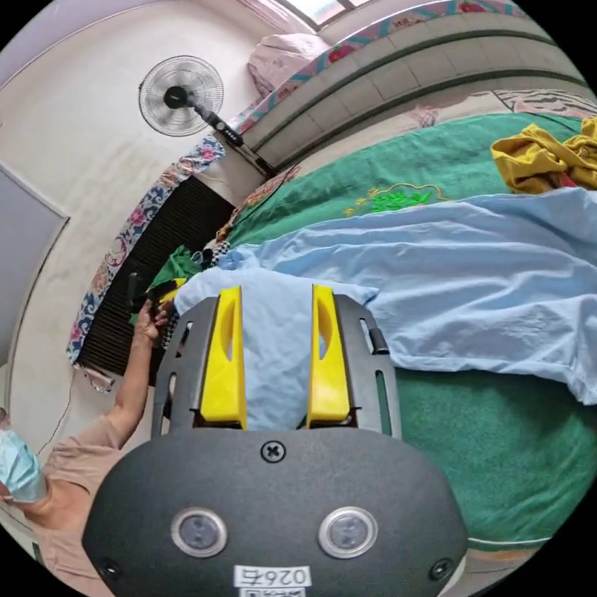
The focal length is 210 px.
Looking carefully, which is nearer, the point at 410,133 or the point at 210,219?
the point at 410,133

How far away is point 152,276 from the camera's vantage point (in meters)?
1.208

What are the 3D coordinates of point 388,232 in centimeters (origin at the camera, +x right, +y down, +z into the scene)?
(19.2, -13.9, 41.4)

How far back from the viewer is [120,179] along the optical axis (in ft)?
3.508

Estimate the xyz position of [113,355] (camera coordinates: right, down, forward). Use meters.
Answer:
(-1.241, 0.396, 1.049)

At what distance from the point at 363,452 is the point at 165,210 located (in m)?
1.655

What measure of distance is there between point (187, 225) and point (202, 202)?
0.222m

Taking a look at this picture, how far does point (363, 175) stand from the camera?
580 millimetres

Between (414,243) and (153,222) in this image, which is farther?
(153,222)

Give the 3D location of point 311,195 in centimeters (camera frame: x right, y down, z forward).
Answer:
(5.6, -39.9, 76.1)

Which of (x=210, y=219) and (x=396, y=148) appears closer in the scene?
(x=396, y=148)

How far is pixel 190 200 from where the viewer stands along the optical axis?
1.331 meters

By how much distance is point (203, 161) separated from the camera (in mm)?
1382

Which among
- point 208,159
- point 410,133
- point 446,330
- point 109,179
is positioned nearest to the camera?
point 446,330

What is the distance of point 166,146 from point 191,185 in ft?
1.623

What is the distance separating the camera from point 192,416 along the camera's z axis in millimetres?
56

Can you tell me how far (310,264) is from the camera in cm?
54.4

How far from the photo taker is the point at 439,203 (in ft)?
1.125

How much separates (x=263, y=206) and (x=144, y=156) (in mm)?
1205

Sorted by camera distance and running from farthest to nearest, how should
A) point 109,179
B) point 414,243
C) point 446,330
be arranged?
point 109,179
point 414,243
point 446,330

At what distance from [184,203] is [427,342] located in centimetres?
163.7

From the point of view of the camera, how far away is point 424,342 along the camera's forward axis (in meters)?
0.281

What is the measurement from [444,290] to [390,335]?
116 mm
